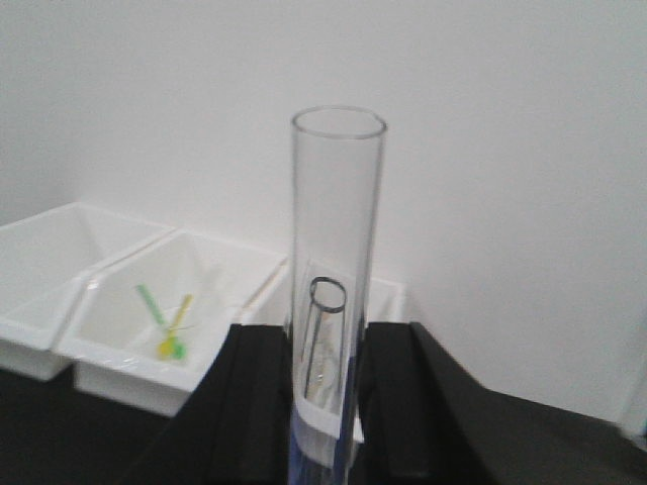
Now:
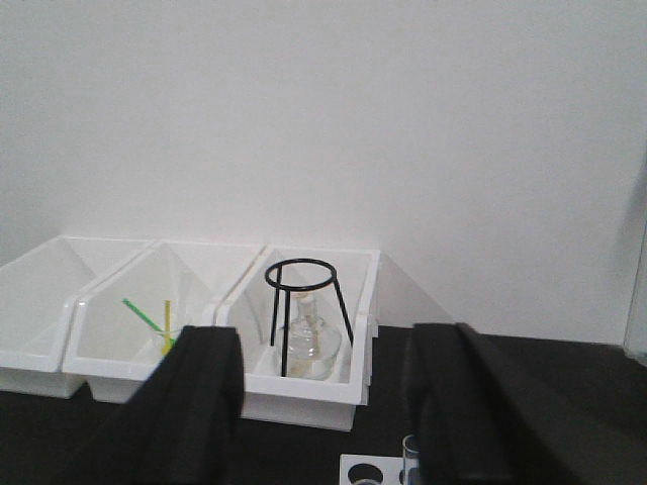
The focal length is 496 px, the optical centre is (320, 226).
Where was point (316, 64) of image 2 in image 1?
[383, 84]
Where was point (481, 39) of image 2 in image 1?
[555, 95]
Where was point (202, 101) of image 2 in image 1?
[257, 97]
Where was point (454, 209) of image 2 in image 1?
[489, 258]
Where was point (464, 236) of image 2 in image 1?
[493, 288]
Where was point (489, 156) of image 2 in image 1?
[537, 212]
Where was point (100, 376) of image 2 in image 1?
[101, 362]
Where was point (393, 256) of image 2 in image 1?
[416, 293]
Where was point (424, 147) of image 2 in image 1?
[473, 189]
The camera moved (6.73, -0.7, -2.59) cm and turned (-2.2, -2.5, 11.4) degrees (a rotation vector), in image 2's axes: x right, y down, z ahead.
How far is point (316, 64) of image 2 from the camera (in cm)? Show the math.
Match in image 1: (383, 84)
Lens distortion: small
With the camera's turn undone = (383, 84) rotated by (2.2, 2.5, -11.4) degrees = (374, 50)
Disparity in x = 374 - 316 = 58 px
Pixels from centre = 374 - 320 = 54 px
Depth = (focal length × move right - pixels from centre × move ahead) / disparity = (496 × 6.73 - 54 × (-2.59)) / 58 = (3338.08 - (-139.86)) / 58 = 3477.94 / 58 = 60.0 cm
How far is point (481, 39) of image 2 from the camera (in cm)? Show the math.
Match in image 1: (555, 95)
Lens distortion: small
With the camera's turn undone = (555, 95) rotated by (2.2, 2.5, -11.4) degrees = (551, 24)
Disparity in x = 551 - 481 = 70 px
Pixels from centre = 551 - 320 = 231 px
Depth = (focal length × move right - pixels from centre × move ahead) / disparity = (496 × 6.73 - 231 × (-2.59)) / 70 = (3338.08 - (-598.29)) / 70 = 3936.37 / 70 = 56.2 cm
